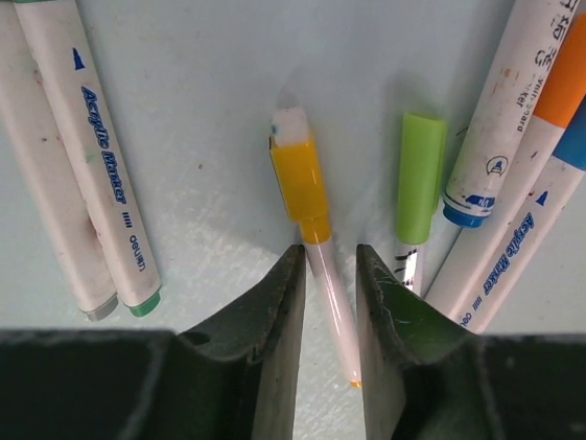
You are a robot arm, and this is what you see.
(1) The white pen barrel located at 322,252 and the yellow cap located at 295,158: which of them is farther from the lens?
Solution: white pen barrel
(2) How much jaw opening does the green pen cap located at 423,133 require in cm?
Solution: 1.3
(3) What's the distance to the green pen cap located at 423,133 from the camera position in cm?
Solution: 12.7
